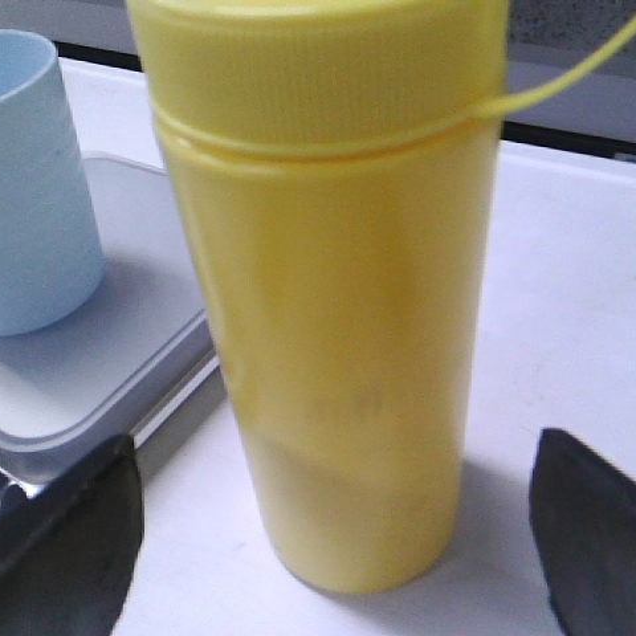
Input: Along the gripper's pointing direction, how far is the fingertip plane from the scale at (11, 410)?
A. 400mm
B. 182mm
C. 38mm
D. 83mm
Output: D
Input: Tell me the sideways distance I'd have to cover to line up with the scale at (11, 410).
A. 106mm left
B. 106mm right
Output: A
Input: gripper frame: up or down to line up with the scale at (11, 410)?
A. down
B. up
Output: A
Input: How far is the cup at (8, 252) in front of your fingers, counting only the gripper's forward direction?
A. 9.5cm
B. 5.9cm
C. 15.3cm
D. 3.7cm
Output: A
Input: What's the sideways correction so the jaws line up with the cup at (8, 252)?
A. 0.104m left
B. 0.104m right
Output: A
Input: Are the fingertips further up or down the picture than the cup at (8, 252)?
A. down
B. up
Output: A
